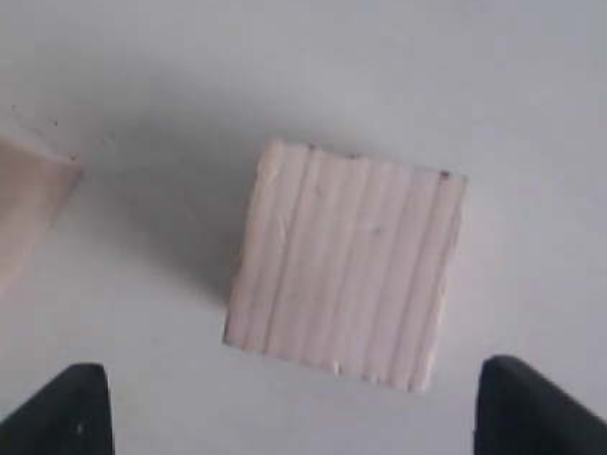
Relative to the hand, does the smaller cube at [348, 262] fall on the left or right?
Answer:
right
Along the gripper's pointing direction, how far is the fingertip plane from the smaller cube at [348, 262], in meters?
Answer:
0.046 meters
